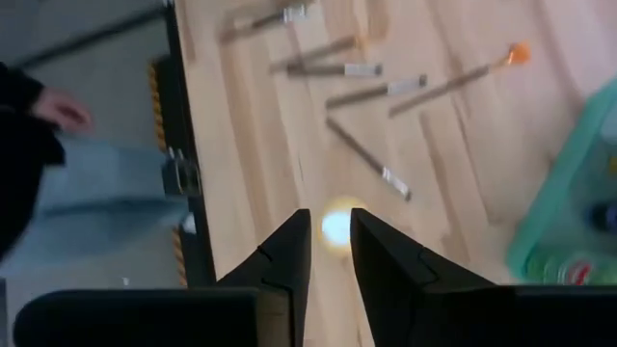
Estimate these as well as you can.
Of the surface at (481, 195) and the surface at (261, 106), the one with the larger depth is the surface at (261, 106).
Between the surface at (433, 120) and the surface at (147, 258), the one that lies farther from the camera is the surface at (147, 258).
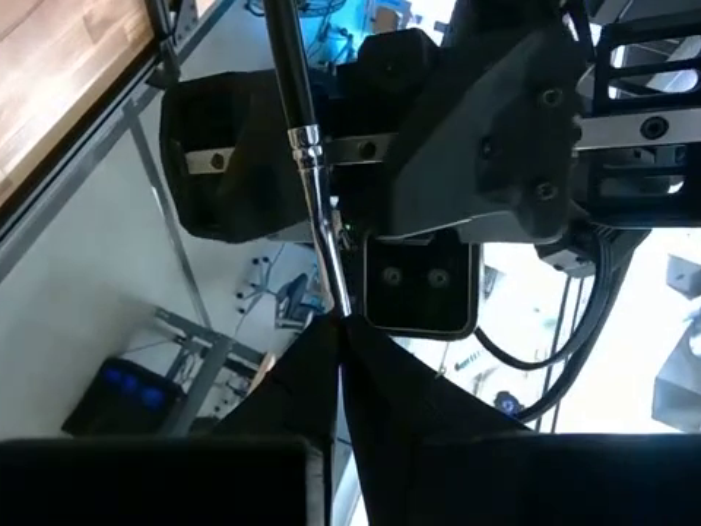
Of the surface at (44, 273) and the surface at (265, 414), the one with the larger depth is the surface at (44, 273).
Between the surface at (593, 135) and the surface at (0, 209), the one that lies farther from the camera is the surface at (0, 209).
